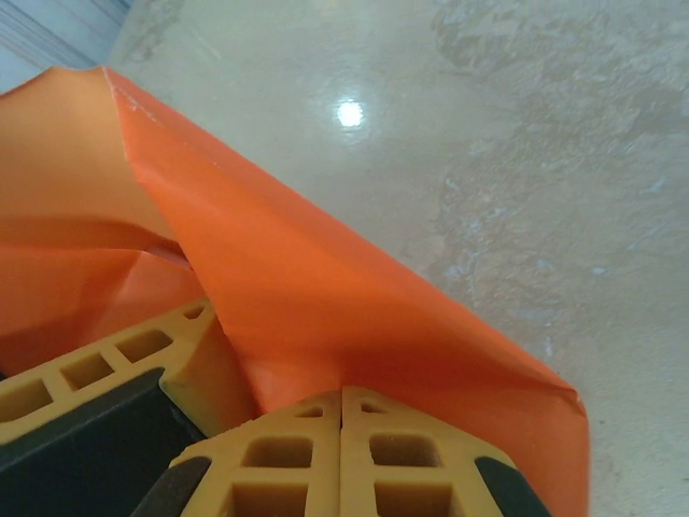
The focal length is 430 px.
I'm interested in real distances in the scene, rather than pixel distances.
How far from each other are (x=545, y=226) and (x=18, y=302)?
0.768 feet

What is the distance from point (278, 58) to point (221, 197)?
0.363m

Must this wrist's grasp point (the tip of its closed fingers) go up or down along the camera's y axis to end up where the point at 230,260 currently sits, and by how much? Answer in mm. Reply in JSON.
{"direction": "up", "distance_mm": 33}

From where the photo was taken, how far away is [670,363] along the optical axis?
190 mm

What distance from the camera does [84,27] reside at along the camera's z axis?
55.4 cm

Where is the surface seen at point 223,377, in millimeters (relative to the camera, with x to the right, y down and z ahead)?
(-26, 27, 93)

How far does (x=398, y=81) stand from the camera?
1.025 ft

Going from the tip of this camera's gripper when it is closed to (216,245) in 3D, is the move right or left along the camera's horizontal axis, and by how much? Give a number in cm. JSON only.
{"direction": "left", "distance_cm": 2.2}

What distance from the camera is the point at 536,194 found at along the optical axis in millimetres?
241

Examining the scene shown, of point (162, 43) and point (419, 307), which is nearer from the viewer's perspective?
point (419, 307)

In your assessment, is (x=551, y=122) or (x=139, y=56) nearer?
(x=551, y=122)

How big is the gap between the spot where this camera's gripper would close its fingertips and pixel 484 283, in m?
0.167

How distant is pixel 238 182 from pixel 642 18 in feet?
0.941

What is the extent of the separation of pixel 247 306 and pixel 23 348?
3.07 inches

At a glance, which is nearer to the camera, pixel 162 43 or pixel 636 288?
pixel 636 288

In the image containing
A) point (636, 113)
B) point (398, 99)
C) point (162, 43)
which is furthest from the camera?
point (162, 43)

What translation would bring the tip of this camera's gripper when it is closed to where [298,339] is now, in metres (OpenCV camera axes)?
(-0.010, -0.017, -0.007)

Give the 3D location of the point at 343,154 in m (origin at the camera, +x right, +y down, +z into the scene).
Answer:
(0.001, -0.075, 0.315)

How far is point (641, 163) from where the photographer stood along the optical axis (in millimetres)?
220

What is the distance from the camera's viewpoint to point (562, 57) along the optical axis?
0.258 metres

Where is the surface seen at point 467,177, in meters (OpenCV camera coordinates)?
(0.078, -0.049, 0.264)

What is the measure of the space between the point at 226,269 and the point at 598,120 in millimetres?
243

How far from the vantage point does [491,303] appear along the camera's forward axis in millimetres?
235

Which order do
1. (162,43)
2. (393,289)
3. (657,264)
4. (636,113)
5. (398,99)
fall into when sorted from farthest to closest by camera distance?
(162,43)
(398,99)
(636,113)
(657,264)
(393,289)

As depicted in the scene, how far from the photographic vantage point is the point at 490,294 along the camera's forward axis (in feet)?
0.774

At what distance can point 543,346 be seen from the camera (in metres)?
0.216

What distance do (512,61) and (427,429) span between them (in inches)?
10.70
